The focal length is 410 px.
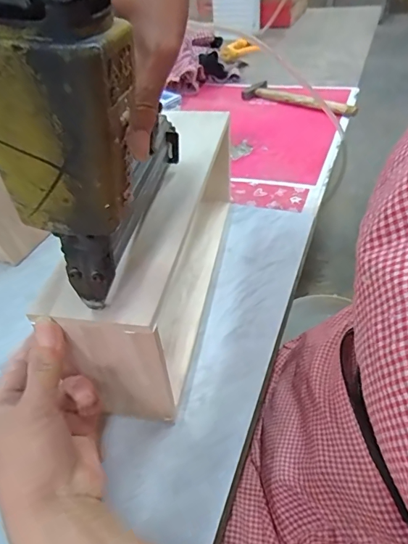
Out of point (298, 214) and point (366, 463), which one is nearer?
point (366, 463)

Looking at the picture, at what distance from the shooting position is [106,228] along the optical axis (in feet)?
0.687

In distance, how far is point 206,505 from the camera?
0.946ft

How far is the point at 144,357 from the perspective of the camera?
0.918ft

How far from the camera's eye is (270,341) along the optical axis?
0.397m

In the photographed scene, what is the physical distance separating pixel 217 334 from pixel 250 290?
0.071 meters

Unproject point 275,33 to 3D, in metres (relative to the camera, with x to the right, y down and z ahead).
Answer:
(0.212, -0.707, 1.294)

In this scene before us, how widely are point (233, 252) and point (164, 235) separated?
190 mm

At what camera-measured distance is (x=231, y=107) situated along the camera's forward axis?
34.40 inches

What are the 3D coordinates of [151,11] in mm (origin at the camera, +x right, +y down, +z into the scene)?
(-26, -131, 220)

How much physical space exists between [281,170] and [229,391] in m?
0.419

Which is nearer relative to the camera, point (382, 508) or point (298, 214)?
point (382, 508)

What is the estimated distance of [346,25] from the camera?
46.28 inches

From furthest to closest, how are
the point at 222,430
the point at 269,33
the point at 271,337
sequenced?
the point at 269,33 → the point at 271,337 → the point at 222,430

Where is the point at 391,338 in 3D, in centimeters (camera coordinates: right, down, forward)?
(7.8, 2.8, 17.1)

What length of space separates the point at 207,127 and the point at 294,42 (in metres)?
0.925

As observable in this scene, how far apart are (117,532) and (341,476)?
6.41 inches

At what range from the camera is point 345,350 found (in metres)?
0.344

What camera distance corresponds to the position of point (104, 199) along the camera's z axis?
0.647 feet

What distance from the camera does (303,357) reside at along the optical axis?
399 mm

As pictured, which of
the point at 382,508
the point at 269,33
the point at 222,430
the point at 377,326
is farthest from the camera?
the point at 269,33

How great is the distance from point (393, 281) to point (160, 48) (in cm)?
17.0

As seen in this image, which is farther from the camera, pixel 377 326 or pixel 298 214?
pixel 298 214
